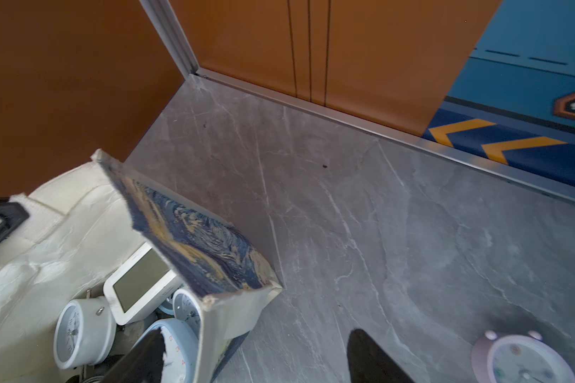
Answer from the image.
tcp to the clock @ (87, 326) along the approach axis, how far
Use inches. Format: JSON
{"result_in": 5.9}
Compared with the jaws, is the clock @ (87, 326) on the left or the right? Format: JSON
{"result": "left"}
